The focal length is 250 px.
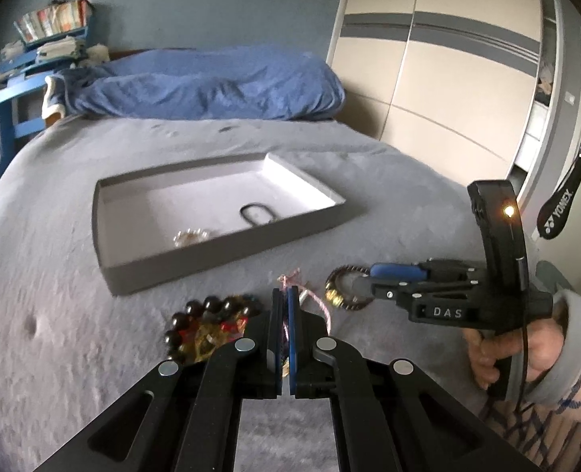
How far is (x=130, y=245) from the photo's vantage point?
22.4 cm

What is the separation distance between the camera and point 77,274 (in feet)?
0.575

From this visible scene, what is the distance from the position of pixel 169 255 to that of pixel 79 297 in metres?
0.103

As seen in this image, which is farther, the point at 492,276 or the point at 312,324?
the point at 492,276

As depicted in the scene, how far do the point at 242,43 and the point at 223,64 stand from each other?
2.477 feet

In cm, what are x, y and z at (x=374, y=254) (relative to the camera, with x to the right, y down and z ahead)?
(10.6, 2.3, 29.7)

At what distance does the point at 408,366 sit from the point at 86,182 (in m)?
0.479

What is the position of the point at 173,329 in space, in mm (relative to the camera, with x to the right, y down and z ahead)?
(-84, 67, 154)

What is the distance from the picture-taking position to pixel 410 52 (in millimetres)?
1122

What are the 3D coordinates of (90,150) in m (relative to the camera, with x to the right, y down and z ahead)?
(-0.481, -0.205, 0.422)

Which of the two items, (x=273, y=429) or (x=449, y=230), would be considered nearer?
(x=273, y=429)

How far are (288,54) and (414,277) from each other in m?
1.265

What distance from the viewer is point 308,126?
3.122 feet

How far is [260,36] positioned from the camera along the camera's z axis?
1.406m

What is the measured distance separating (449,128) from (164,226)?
1452 millimetres

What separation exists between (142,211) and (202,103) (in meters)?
0.788

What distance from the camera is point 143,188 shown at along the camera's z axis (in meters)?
0.307

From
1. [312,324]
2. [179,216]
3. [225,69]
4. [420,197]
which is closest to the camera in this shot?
[312,324]

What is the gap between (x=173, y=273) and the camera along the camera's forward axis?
199mm

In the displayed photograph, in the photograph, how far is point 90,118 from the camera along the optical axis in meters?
0.638

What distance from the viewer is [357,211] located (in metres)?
0.382

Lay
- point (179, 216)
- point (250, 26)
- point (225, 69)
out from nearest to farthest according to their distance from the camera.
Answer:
point (179, 216) → point (225, 69) → point (250, 26)

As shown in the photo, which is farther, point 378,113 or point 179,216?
point 378,113
